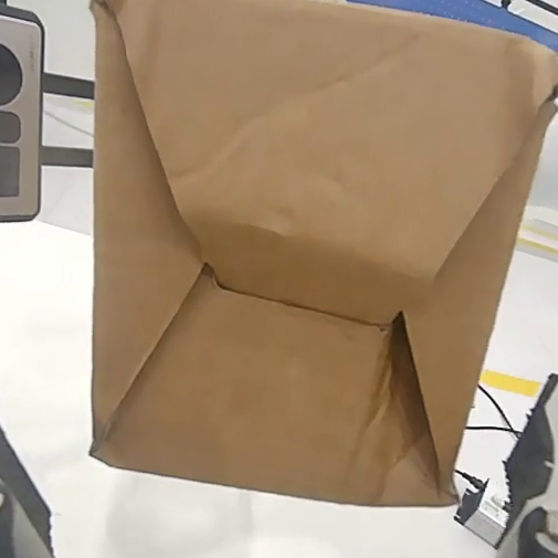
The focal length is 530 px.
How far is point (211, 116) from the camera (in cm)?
8.3
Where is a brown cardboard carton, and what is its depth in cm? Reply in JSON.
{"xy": [315, 180], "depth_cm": 8.4}
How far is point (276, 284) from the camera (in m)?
0.10
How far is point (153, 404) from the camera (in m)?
0.10
